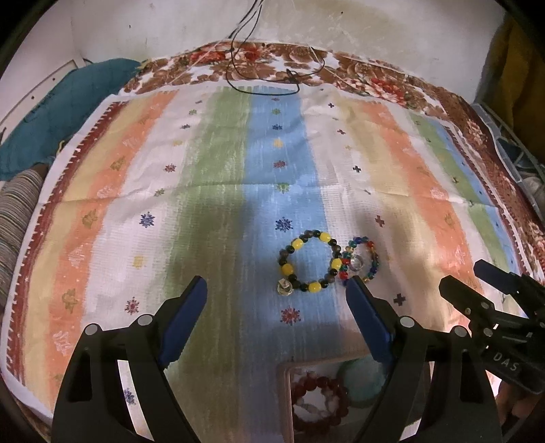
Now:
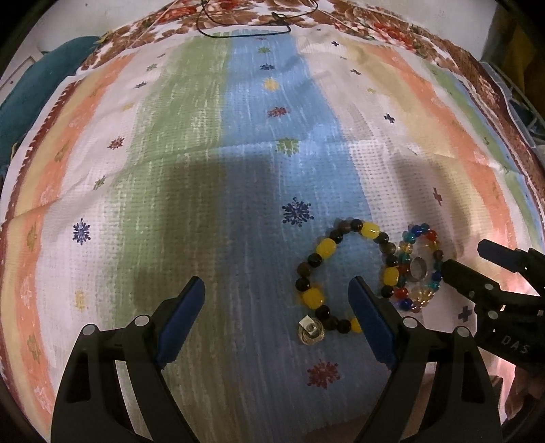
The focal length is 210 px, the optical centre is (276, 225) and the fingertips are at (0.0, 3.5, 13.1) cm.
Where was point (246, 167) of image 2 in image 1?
[257, 197]
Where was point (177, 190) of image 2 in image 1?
[216, 205]
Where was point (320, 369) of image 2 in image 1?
[288, 312]
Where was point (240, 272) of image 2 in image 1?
[249, 252]
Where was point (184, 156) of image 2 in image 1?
[221, 186]
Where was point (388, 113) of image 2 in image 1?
[357, 165]
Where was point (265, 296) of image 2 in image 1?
[261, 265]
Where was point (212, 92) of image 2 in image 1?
[239, 145]
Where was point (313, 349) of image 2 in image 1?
[285, 298]
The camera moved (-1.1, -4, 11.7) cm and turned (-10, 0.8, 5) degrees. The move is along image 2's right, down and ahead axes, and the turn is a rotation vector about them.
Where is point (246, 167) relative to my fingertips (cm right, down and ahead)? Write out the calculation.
Match in image 1: (257, 197)
Lens distortion: small
Without the rotation = (257, 197) rotated by (10, -0.8, -5) degrees = (249, 160)
Parallax in y = 160 - 167 = -7 px, too small to triangulate
Depth by eye ~ 15.9 cm
Right of the camera = (x - centre x) * depth / focal length = (246 - 276) * 15.9 / 210 = -2.3 cm
Down from the camera = (y - centre y) * depth / focal length = (167 - 225) * 15.9 / 210 = -4.4 cm
From the fingertips = (right, down, depth) - fingertips = (-2.3, -4.4, 15.9) - (0.0, 3.5, 13.1) = (-2.3, -7.9, 2.8) cm
Would the fingertips close on that exact spot? no
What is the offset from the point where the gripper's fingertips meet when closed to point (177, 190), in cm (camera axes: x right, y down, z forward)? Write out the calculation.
Match in image 1: (216, 205)
Lens distortion: too large to triangulate
Depth by eye ~ 14.9 cm
Right of the camera ~ -7.7 cm
Down from the camera ~ -2.7 cm
From the fingertips = (right, down, depth) - fingertips = (-7.7, -2.7, 14.9) - (0.0, 3.5, 13.1) = (-7.7, -6.2, 1.8) cm
Would the fingertips close on that exact spot? no
